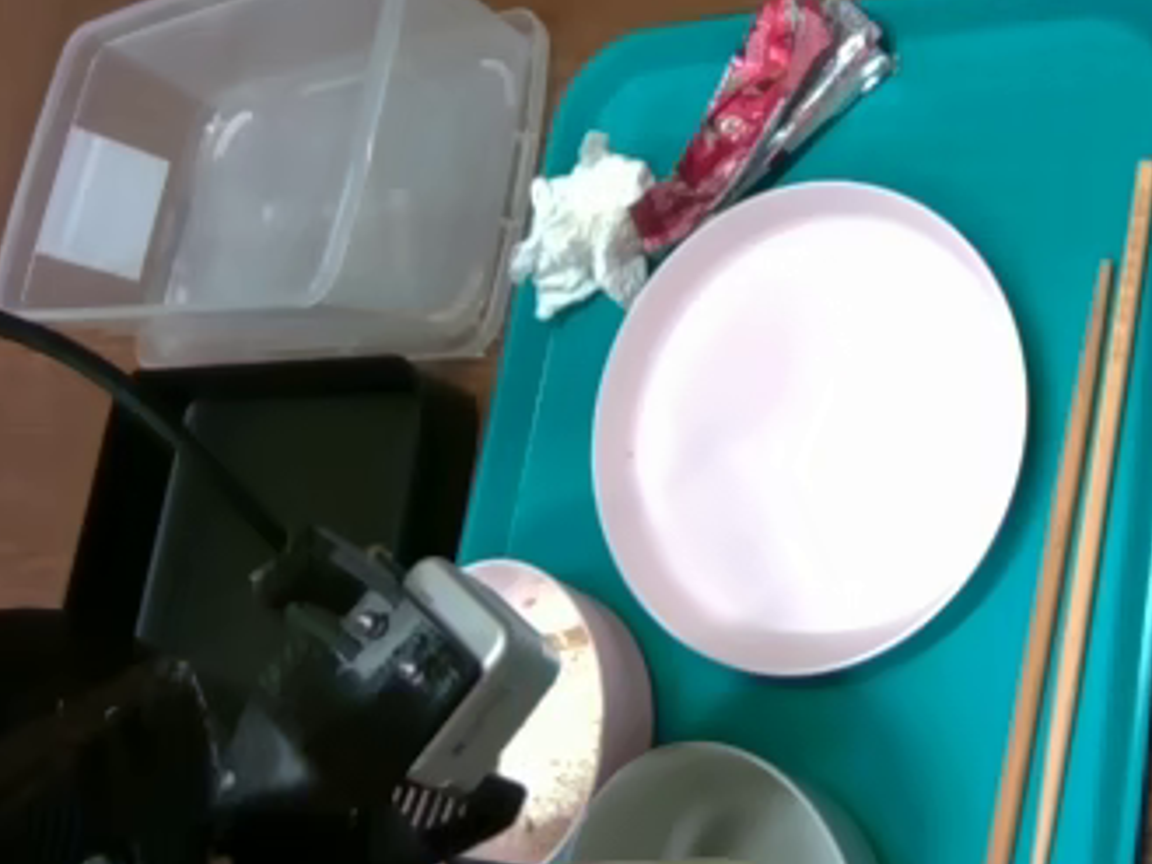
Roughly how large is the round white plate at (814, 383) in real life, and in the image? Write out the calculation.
True size ≈ 18.3 cm
Opposite edges: (808, 187), (808, 673)
Size in the image = 673 - 187 = 486 px
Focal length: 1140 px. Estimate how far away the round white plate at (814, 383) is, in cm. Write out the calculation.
Depth = focal length * true size / size in the image = 1140 * 18.3 / 486 = 42.9 cm
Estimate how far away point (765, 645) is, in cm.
41.3
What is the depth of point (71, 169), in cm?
68.5
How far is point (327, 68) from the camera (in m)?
0.674
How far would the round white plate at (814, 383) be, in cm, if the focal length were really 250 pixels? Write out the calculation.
Depth = focal length * true size / size in the image = 250 * 18.3 / 486 = 9.4 cm
